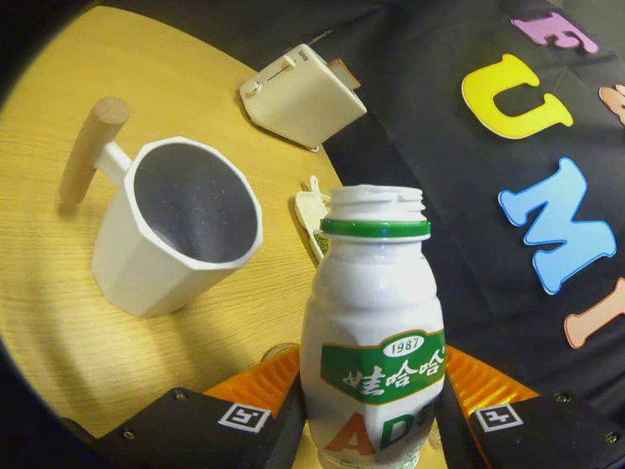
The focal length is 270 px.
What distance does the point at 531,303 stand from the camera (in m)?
0.547

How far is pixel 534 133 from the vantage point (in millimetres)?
541

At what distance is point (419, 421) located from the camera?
0.082 meters

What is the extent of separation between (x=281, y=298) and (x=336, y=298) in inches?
9.68

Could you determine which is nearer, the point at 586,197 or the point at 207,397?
the point at 207,397

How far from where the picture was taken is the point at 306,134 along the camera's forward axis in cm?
58.6

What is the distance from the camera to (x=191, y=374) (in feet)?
0.592

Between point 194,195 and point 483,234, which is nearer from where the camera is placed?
point 194,195

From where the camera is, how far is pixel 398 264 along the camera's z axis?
0.083 meters

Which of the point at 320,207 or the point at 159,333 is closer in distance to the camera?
the point at 159,333

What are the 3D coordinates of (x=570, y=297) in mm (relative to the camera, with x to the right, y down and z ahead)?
(693, 204, 484)

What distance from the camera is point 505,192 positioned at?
59.4 cm

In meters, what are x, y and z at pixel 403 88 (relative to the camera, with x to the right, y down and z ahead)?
(0.265, -0.549, 0.734)

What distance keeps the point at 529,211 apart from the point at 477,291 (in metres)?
0.293

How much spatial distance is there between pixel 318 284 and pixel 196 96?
48.8 cm

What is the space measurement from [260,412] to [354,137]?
865 mm

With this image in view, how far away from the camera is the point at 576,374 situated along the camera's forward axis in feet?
1.399

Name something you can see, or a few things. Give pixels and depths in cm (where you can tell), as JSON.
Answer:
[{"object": "cup", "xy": [178, 227]}, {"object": "bottle", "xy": [373, 328], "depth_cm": 7.8}, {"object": "toaster", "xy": [302, 99], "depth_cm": 46.5}, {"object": "bench", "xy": [43, 319]}]
